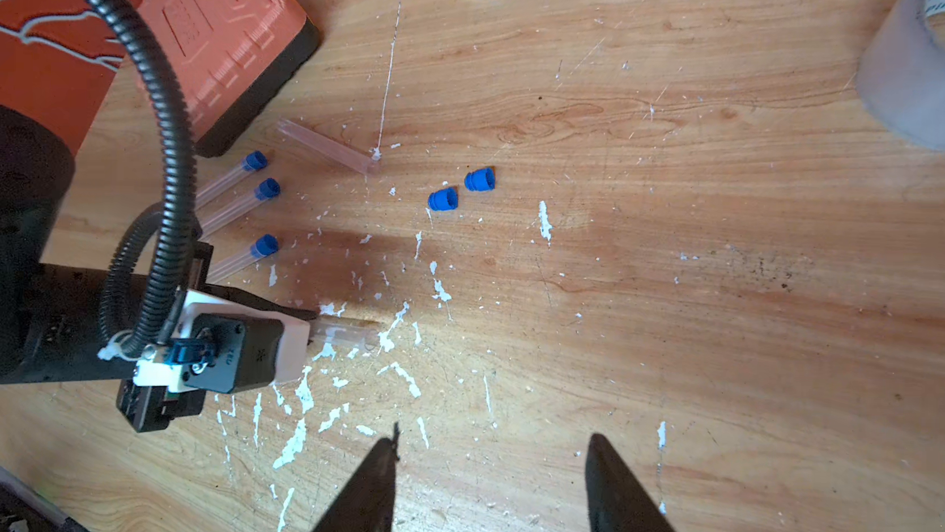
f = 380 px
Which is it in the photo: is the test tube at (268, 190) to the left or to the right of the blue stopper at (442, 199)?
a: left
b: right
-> a: left
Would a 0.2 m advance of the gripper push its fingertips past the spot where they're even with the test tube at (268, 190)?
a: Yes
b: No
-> b: No
